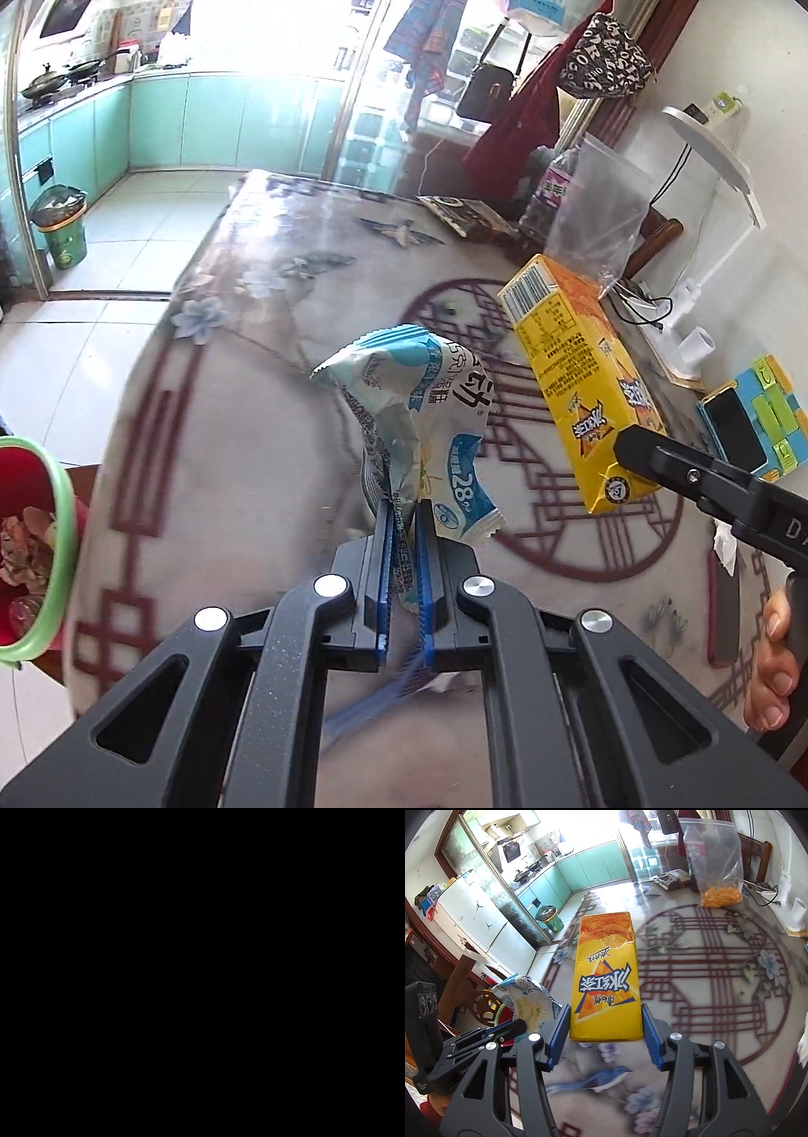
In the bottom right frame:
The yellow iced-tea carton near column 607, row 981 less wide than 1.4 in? no
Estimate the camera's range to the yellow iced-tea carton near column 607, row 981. 4.9 in
